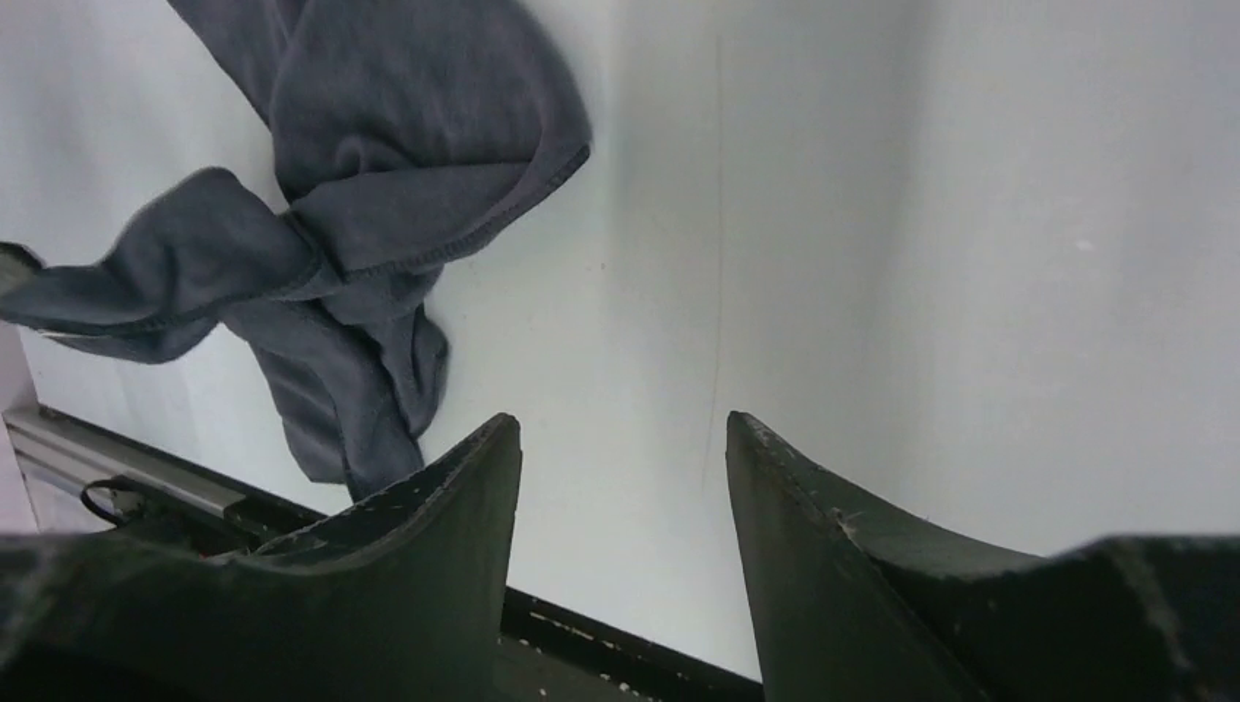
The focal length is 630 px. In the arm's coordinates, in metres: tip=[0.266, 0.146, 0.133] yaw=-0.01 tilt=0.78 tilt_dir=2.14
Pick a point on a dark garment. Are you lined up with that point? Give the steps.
Dark garment: at (416, 98)
Going straight down, the gripper lands at: (765, 332)
Error right in the picture ≈ -0.159 m
Error up in the picture ≈ 0.094 m
Picture right, in the arm's axes = (cos(yaw), sin(yaw)) = (cos(-0.01), sin(-0.01)) = (1.000, -0.010)
Picture up, in the arm's axes = (-sin(yaw), cos(yaw)) = (0.010, 1.000)
Move = error right × picture right + error up × picture up = -0.159 × (1.000, -0.010) + 0.094 × (0.010, 1.000) = (-0.158, 0.096) m
Goal = tip + move = (0.266, 0.146) + (-0.158, 0.096) = (0.108, 0.242) m
Distance to move = √((-0.158)² + 0.096²) = 0.185 m
Lined up (within 0.02 m)? 0.185 ≥ 0.02, so no
